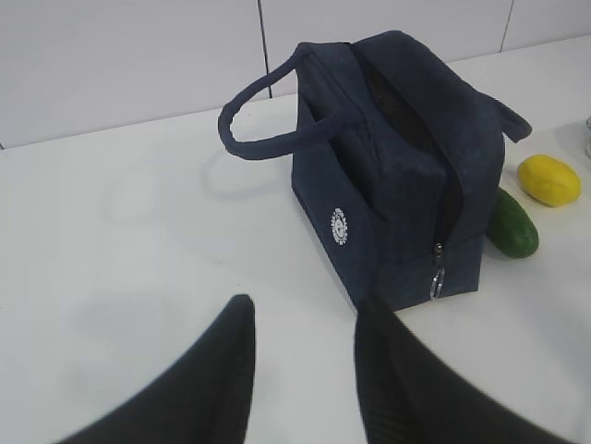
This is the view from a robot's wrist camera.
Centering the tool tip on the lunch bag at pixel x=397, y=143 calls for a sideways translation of 72 millimeters to the right.
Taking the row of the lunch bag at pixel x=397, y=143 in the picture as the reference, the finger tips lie below it.
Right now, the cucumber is 412 millimeters from the gripper tips.
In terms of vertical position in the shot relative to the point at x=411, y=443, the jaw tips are further up.
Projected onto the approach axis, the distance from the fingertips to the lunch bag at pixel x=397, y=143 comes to 237 millimeters.
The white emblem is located 314 millimeters from the end effector's fingertips.
